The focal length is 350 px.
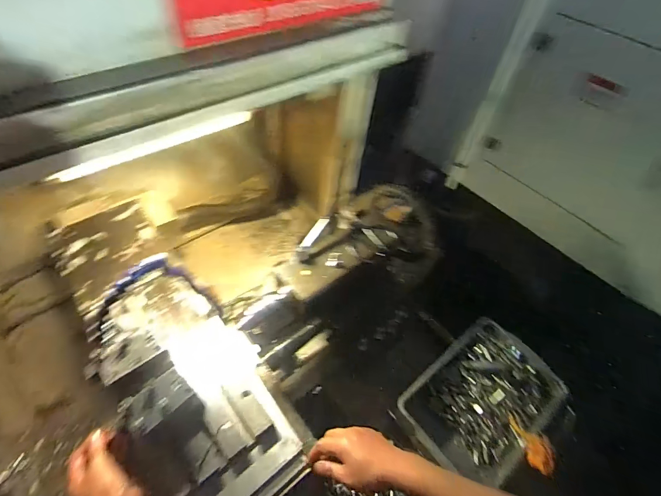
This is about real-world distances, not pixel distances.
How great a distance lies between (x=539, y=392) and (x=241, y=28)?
3.034ft

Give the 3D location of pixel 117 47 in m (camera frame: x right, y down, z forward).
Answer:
(-0.272, -0.255, 0.448)

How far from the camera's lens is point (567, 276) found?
1.241 meters

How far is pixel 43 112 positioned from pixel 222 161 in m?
0.836

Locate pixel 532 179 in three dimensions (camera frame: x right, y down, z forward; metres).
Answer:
(0.816, -0.278, 1.424)

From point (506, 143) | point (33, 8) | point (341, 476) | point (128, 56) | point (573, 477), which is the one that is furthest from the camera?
point (506, 143)

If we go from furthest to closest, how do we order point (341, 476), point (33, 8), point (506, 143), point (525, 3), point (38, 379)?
point (506, 143) > point (525, 3) > point (38, 379) > point (341, 476) > point (33, 8)

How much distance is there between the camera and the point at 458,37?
1.291 meters

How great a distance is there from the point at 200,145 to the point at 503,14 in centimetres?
105.7

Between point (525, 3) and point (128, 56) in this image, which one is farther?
point (525, 3)

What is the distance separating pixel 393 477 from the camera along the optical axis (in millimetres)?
475

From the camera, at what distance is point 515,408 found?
0.774 m

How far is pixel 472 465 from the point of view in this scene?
74.1 centimetres

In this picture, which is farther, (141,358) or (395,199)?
(395,199)

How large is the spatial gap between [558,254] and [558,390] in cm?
67.4

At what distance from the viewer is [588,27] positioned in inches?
36.13

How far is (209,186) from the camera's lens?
1252 millimetres

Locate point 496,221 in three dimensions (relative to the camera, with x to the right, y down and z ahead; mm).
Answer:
(683, -107, 1443)

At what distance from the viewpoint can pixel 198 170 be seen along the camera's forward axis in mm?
1209

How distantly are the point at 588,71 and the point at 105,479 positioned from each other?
142.8 cm

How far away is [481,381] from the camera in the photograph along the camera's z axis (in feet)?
2.656

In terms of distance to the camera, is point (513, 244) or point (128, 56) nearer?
point (128, 56)

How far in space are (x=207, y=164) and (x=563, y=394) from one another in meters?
1.201
